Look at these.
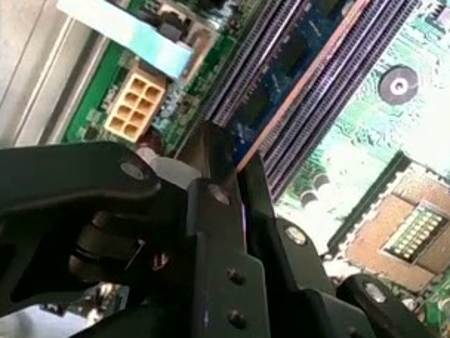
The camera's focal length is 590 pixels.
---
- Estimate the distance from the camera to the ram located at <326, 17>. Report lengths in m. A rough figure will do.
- 0.16 m
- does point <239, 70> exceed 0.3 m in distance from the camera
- No
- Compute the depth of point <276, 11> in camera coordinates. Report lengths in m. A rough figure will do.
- 0.16 m
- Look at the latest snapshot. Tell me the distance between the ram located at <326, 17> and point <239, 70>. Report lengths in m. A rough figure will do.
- 0.03 m
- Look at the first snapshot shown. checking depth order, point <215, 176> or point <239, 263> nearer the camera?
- Point <239, 263>
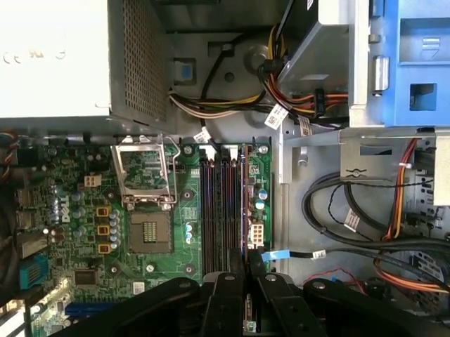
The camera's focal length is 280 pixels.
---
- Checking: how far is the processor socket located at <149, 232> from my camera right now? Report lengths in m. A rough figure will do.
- 0.27 m
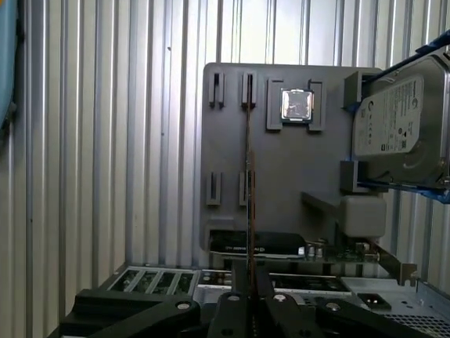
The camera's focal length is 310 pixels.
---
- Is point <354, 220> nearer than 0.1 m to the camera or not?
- No
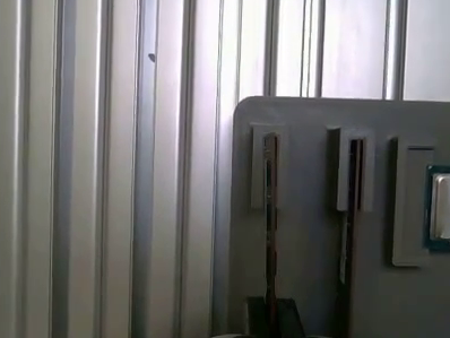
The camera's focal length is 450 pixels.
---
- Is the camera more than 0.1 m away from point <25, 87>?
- Yes
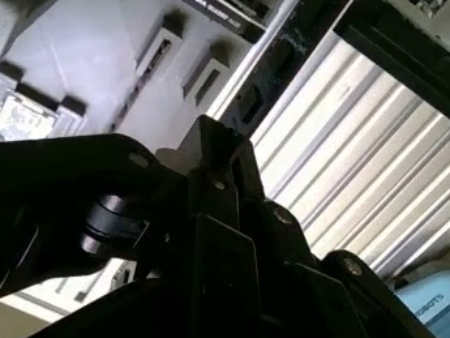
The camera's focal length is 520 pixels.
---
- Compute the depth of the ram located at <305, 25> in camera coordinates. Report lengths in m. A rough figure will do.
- 0.13 m
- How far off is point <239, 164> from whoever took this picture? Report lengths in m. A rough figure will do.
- 0.14 m
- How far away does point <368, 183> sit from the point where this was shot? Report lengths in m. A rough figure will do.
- 0.40 m
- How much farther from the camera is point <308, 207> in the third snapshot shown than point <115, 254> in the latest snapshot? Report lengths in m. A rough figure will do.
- 0.25 m
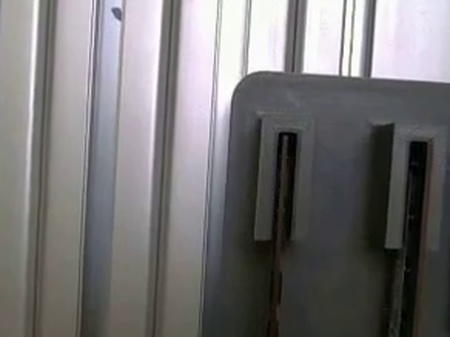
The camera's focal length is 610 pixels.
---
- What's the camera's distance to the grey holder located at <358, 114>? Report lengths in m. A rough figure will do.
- 0.19 m
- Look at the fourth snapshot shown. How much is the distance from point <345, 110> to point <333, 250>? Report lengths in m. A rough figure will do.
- 0.06 m
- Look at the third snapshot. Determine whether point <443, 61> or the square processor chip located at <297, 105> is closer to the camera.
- Point <443, 61>
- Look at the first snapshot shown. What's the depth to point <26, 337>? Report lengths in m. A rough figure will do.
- 0.22 m
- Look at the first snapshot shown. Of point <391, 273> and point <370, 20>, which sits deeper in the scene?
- Point <391, 273>
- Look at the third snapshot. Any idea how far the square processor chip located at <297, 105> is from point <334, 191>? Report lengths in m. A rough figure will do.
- 0.11 m
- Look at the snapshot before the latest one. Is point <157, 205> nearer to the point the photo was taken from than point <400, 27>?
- Yes
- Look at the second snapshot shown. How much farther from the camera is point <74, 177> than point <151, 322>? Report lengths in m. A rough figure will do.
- 0.18 m
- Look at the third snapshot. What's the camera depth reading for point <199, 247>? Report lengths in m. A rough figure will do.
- 0.36 m
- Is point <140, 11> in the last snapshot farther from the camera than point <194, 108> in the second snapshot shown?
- No
